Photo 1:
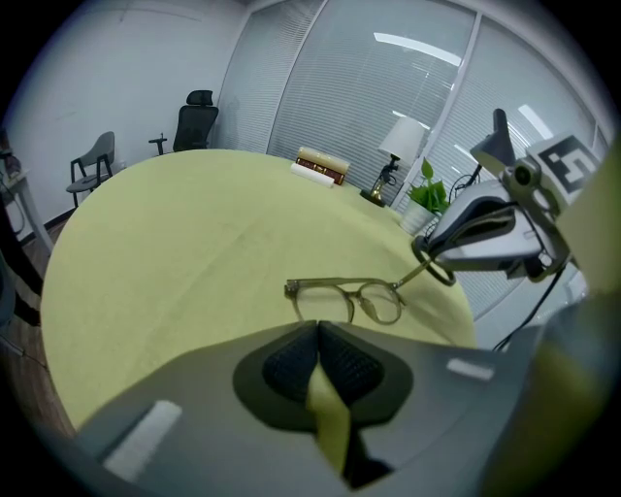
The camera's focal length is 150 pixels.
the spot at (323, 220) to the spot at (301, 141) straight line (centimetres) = 97.6
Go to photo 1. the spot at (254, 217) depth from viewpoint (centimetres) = 20.2
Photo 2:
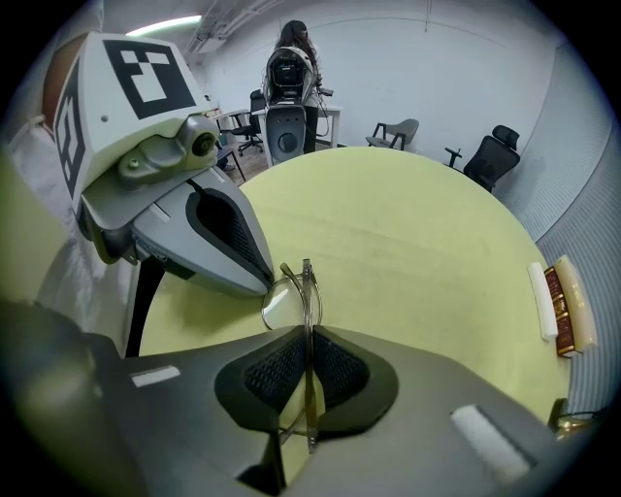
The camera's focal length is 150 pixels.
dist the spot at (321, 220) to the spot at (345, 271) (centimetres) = 7.8
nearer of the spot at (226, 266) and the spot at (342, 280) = spot at (226, 266)
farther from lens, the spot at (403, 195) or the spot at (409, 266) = spot at (403, 195)
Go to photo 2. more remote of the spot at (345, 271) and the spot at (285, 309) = spot at (345, 271)
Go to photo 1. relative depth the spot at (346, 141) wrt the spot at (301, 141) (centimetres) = -13.2
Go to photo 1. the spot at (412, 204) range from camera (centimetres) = 40.3
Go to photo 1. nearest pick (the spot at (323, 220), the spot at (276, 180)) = spot at (323, 220)
